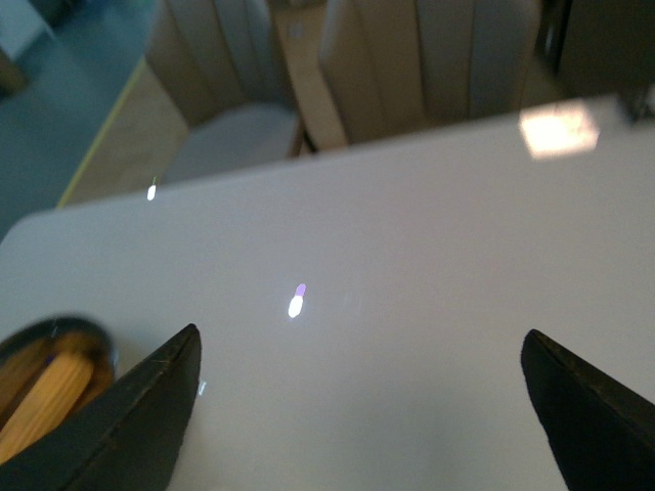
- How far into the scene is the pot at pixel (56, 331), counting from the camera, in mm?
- 467 mm
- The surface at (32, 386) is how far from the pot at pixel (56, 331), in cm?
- 6.1 cm
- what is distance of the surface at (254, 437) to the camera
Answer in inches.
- 17.4 in
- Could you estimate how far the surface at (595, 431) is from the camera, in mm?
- 76 mm
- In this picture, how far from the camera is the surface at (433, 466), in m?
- 0.374 m
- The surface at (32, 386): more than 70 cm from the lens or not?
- no
